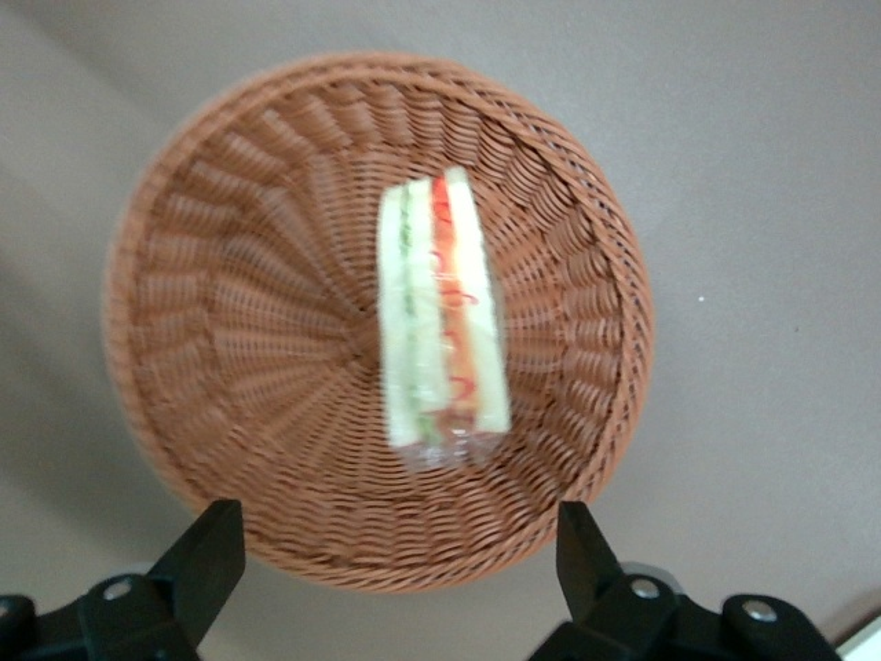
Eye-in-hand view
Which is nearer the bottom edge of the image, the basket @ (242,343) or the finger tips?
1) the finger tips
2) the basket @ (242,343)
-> 1) the finger tips
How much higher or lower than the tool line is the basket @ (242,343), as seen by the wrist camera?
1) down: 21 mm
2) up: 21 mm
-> 2) up: 21 mm
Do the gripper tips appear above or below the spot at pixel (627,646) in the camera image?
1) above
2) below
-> 1) above
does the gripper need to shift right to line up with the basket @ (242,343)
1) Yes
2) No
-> 2) No
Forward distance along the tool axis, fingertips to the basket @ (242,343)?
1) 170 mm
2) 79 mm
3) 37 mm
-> 1) 170 mm
